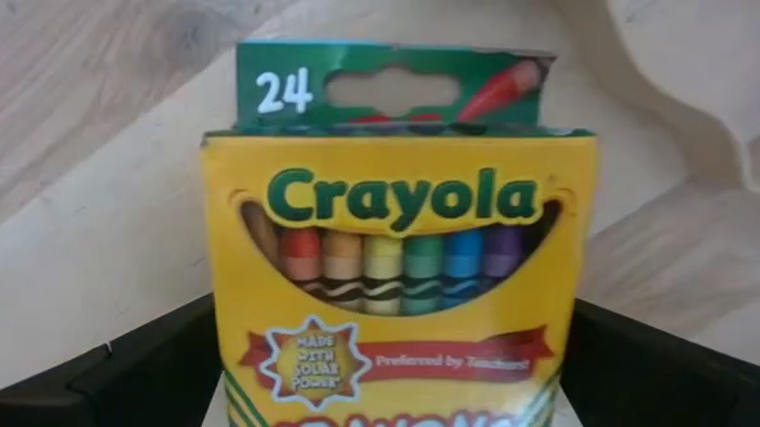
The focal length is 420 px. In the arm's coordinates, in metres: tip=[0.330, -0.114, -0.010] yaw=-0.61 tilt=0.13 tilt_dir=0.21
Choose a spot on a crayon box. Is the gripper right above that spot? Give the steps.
Crayon box: at (398, 223)
Going straight down, the gripper lands at: (389, 308)
Error right in the picture ~ -0.004 m
Error up in the picture ~ 0.030 m
Picture right, in the arm's axes = (cos(yaw), sin(yaw)) = (cos(-0.61), sin(-0.61)) = (0.820, -0.573)
Picture up, in the arm's axes = (-sin(yaw), cos(yaw)) = (0.573, 0.820)
Move = error right * picture right + error up * picture up = -0.004 * (0.820, -0.573) + 0.030 * (0.573, 0.820) = (0.014, 0.027) m
Goal = tip + move = (0.330, -0.114) + (0.014, 0.027) = (0.344, -0.087) m
Distance to move = sqrt(0.014**2 + 0.027**2) = 0.030 m
Lined up (within 0.02 m)? 0.030 >= 0.02, so no
